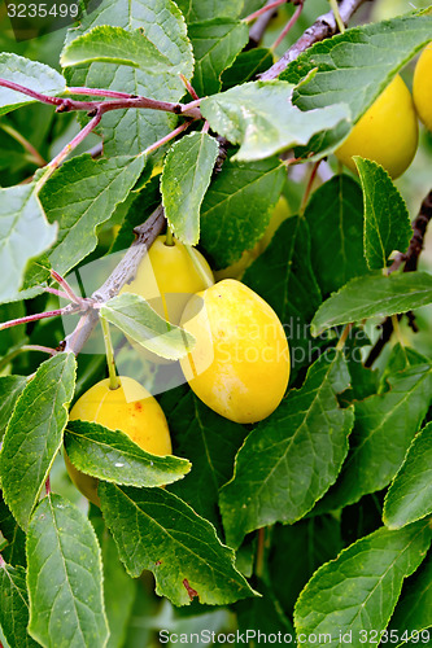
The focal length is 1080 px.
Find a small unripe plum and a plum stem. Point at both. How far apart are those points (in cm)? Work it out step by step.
Small unripe plum: at (236, 351), depth ≈ 28.8 cm
Plum stem: at (109, 355), depth ≈ 29.8 cm
Offset in the image plane ≈ 3.5 cm
Depth offset = 29.8 − 28.8 = 1.0 cm
Total distance = √(offset in the image plane² + depth offset²) = √(3.5² + 1.0²) = 3.6 cm
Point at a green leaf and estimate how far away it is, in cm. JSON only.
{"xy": [289, 455], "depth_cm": 32.1}
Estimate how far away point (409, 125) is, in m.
0.330
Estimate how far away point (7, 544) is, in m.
0.304
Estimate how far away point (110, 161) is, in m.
0.297
